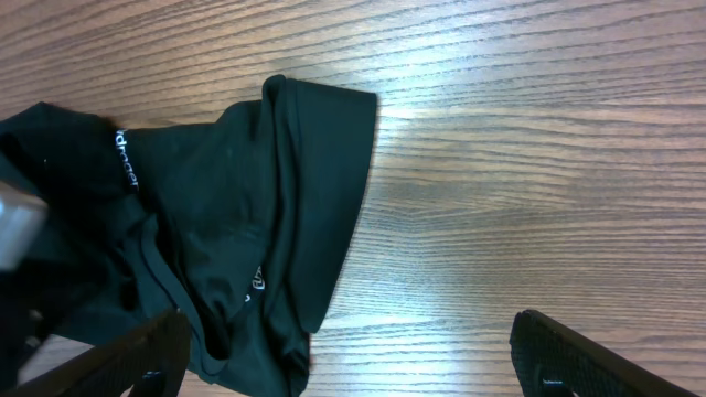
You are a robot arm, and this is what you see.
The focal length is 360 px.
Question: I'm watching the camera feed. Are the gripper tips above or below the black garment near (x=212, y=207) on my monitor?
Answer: Below.

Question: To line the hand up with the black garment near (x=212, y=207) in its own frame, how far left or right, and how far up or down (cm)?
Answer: 11.1 centimetres left / 5.5 centimetres down.

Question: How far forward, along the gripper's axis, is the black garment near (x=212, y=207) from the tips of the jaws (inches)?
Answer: Approx. 7.2 inches.

